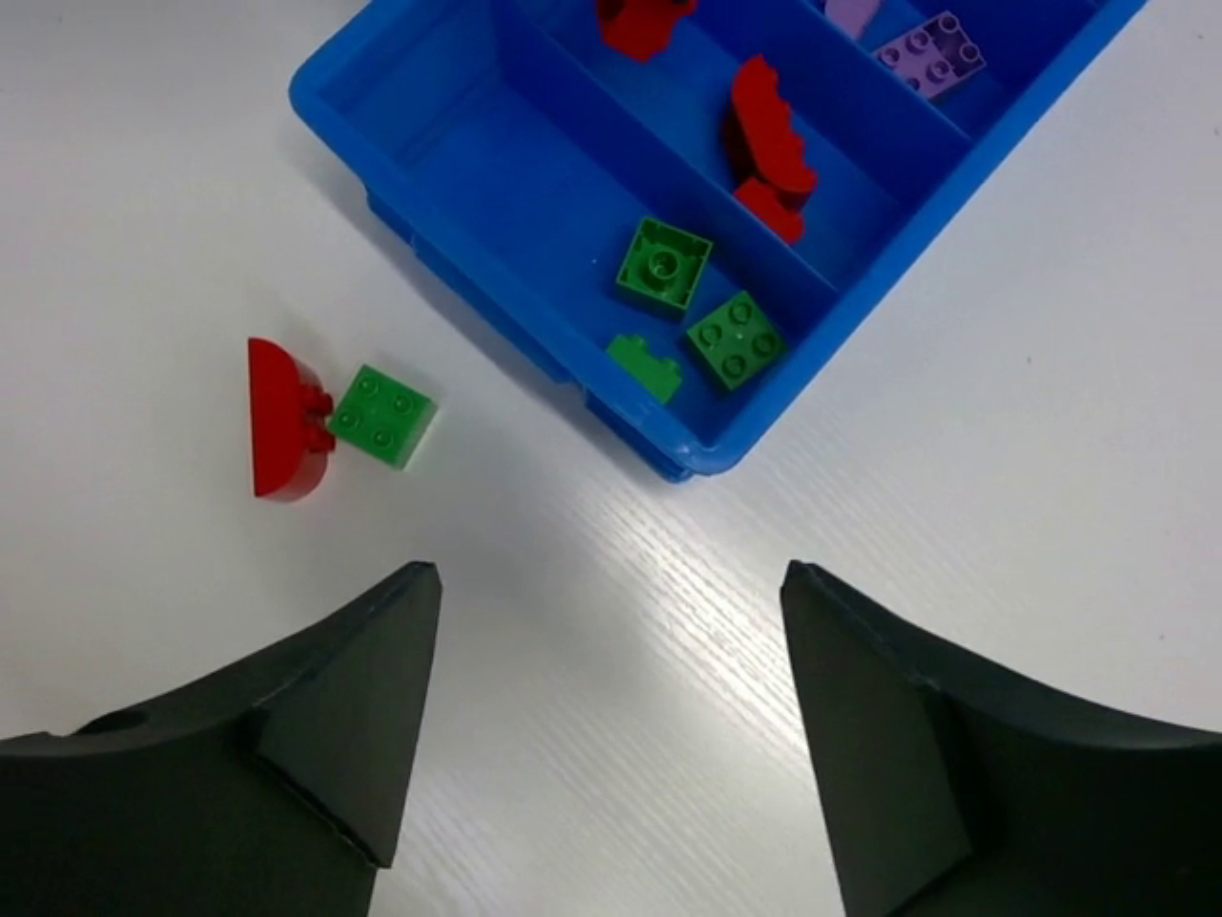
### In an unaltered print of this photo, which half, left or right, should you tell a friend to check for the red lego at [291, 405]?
left

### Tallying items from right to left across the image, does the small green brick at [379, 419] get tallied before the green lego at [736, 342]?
no

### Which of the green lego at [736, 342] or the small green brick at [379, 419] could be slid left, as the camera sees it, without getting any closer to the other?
the small green brick

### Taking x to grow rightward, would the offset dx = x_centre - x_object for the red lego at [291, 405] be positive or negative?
positive

